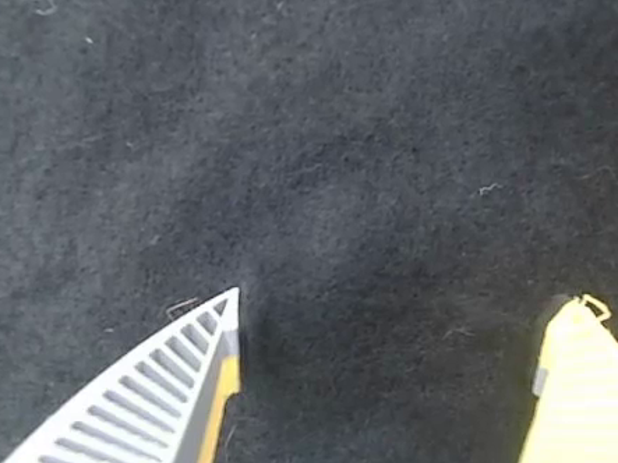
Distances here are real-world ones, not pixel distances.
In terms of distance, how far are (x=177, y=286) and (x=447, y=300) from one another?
0.183 ft

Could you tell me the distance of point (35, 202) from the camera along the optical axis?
0.13 metres

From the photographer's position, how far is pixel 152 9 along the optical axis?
12.3 centimetres

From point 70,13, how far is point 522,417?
0.406ft

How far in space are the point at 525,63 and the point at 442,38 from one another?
0.02 m

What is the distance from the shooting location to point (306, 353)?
0.438ft

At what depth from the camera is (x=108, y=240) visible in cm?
12.8

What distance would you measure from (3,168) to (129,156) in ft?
0.08

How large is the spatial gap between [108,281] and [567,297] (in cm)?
9.4

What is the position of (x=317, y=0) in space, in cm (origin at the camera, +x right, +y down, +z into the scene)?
(0.2, -4.6, 12.4)

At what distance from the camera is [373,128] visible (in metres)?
0.13

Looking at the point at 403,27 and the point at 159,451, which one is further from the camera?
the point at 403,27

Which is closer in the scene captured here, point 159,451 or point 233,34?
point 159,451

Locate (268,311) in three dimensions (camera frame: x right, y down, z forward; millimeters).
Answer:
(-8, 17, 132)

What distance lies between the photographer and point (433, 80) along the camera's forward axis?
12.7 centimetres

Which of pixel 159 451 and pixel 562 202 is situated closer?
pixel 159 451

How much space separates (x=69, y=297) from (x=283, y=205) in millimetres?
48

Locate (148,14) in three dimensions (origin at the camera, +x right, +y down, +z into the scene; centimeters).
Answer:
(-3.2, -4.3, 12.3)

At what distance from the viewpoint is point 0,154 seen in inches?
4.92

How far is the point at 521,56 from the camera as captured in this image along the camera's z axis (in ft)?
0.42

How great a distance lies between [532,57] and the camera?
0.13 metres
